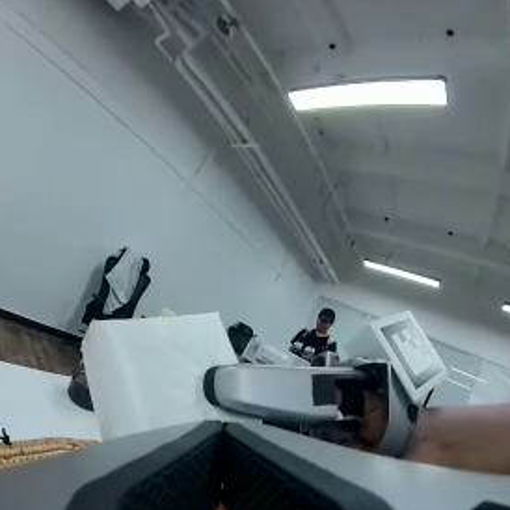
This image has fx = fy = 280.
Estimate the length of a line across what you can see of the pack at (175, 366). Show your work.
True size ~ 8.9 cm
Opposite edges: (88, 383), (234, 356)
Size in pixels = sqrt((234 - 88)**2 + (383 - 356)**2) = 148 px
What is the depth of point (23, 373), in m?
0.403
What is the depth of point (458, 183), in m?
2.672
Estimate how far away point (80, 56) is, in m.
1.821
